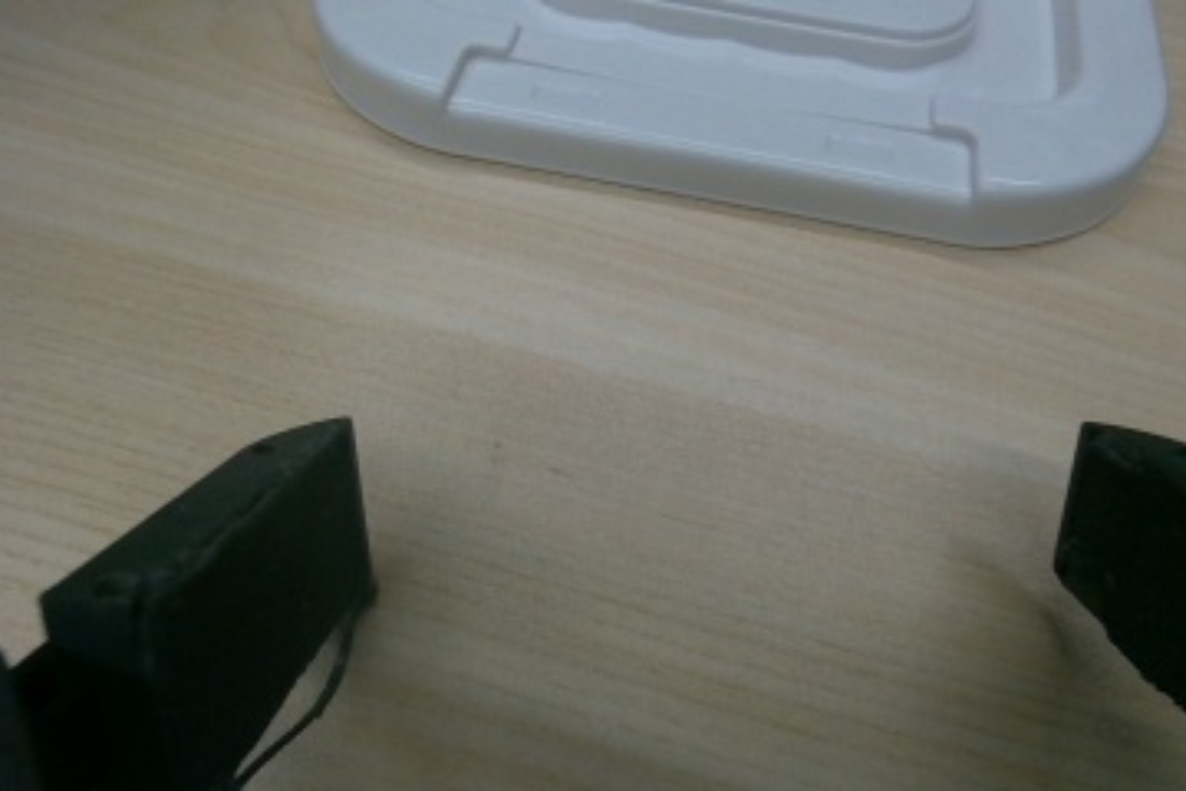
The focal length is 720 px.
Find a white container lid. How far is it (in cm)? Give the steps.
Pixel: (937, 120)
Edges: (377, 123), (1161, 123)
Span in the image = 1161 - 377 = 784 px
Actual span: about 14.5 cm
Distance from the camera = focal length * actual span / span in the image = 720 * 14.5 / 784 = 13.3 cm
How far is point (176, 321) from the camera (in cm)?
11.5
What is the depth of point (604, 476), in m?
0.105
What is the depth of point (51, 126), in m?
0.134
